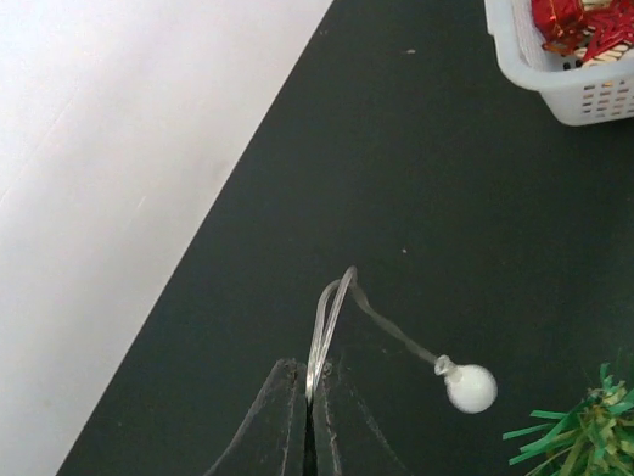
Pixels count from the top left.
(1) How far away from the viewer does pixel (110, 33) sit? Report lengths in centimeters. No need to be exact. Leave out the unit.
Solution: 39
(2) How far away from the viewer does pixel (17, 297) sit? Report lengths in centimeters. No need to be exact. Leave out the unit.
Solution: 39
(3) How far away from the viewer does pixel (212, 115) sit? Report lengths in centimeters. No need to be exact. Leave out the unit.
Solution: 49
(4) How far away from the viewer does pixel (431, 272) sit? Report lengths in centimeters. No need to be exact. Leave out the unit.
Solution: 39
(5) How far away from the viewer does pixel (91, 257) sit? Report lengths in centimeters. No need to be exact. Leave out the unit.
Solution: 43
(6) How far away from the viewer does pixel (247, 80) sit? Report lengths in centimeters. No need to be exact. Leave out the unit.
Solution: 52
